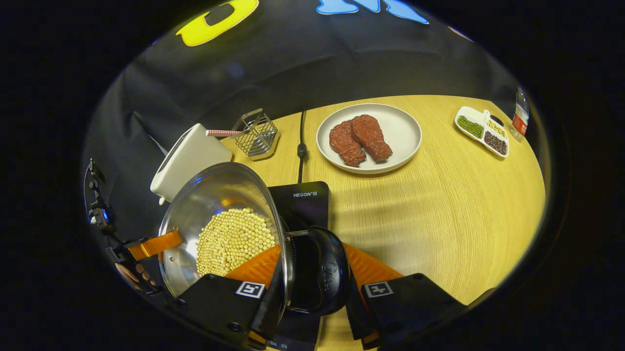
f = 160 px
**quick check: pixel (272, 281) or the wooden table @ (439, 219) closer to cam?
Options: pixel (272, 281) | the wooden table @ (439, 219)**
pixel (272, 281)

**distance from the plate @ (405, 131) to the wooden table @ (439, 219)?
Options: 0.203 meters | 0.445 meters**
0.203 meters

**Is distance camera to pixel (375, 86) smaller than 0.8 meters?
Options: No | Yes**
Yes

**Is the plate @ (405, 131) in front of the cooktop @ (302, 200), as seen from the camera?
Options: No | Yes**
No

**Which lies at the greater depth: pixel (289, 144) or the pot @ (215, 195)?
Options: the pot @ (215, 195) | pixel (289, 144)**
pixel (289, 144)

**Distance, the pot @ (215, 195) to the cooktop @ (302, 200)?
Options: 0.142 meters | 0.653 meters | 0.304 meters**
0.142 meters

